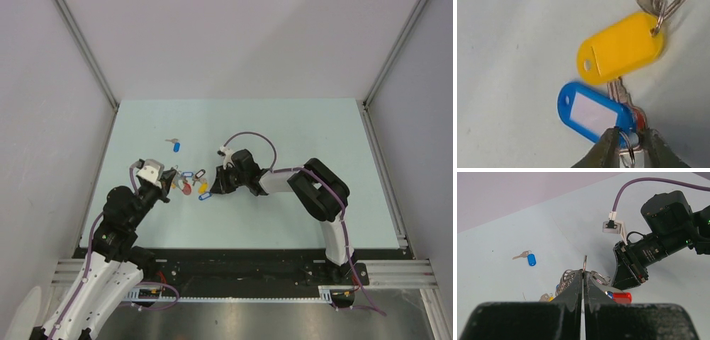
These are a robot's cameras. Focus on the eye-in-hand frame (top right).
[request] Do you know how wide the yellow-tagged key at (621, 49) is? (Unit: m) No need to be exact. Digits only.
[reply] 0.02
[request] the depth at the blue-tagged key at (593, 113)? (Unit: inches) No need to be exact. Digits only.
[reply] 7
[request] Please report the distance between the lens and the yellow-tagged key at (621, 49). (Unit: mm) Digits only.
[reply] 156
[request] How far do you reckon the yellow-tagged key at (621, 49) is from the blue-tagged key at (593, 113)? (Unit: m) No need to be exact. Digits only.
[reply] 0.03
